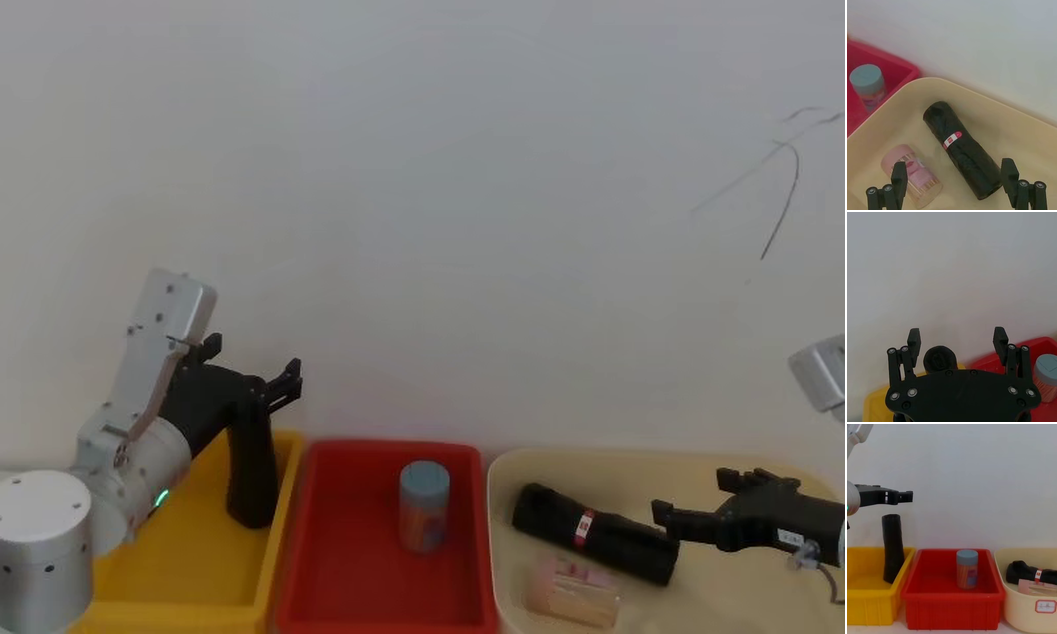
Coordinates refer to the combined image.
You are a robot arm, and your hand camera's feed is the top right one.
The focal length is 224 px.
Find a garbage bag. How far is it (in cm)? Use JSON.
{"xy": [963, 148], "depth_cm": 31.3}
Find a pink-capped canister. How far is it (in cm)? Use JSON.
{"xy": [911, 176], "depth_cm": 29.5}
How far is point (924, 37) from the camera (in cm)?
33.5
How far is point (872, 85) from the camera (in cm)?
33.4
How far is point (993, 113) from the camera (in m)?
0.330
